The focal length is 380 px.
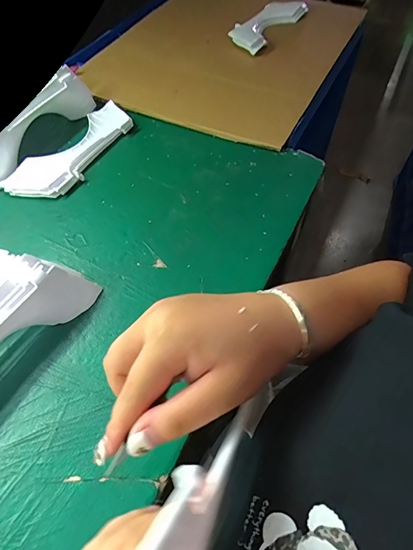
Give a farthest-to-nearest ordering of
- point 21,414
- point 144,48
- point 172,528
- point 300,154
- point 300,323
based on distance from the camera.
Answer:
point 144,48 → point 300,154 → point 21,414 → point 300,323 → point 172,528

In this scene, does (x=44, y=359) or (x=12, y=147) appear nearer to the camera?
(x=44, y=359)

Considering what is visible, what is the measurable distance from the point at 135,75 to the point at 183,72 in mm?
96

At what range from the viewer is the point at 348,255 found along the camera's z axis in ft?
4.82

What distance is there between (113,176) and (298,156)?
0.30 meters

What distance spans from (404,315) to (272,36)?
0.78m

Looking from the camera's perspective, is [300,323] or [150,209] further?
[150,209]

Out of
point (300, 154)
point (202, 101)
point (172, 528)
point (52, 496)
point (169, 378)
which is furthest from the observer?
point (202, 101)

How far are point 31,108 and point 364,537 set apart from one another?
66.4 centimetres

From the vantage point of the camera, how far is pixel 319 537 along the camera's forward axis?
187mm

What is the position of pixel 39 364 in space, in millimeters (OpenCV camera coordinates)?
(-191, 102, 430)

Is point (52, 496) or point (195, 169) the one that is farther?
point (195, 169)

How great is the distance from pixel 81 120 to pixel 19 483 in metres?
0.57

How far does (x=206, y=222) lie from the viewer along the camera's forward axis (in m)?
0.54

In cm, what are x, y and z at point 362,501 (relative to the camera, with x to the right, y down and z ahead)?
(7.7, 11.1, 18.4)

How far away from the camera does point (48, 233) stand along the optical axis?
0.53m

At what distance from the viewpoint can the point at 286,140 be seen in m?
0.64

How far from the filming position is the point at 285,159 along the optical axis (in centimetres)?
61.0

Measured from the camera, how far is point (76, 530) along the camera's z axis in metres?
0.34

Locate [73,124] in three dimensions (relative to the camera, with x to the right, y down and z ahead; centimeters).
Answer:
(-23.8, -26.9, 67.6)

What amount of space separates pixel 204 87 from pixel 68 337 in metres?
0.52

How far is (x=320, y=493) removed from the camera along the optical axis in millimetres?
197

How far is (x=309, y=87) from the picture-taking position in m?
0.69
